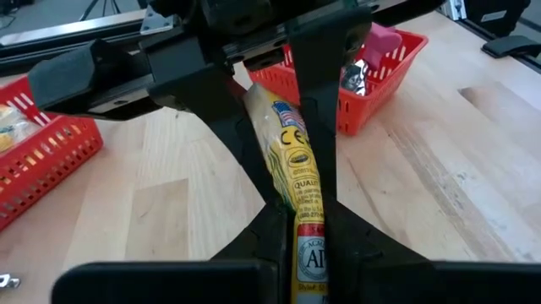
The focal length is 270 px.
real distance the spot at (210, 182) to the yellow tube @ (291, 160)	0.16 metres
the spot at (210, 182) depth (from camera)	0.24 metres
range to the spot at (286, 192)	0.10 metres
depth of the spot at (292, 38)	0.11 metres
camera-nearest of the yellow tube @ (291, 160) and the spot at (427, 241)	the yellow tube @ (291, 160)
depth at the spot at (479, 111)	0.26 metres
